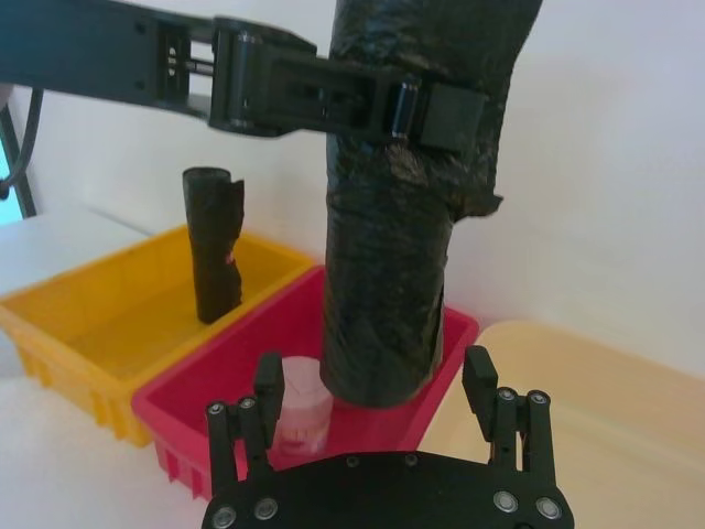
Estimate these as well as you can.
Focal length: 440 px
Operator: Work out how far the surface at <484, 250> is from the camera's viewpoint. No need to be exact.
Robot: About 40 centimeters.
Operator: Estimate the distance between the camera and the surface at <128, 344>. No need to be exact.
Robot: About 43 centimeters.
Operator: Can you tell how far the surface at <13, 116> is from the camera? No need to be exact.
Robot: About 70 centimeters.
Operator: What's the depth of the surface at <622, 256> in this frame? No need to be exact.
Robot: About 34 centimeters.
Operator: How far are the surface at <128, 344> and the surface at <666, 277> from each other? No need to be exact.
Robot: About 48 centimeters.
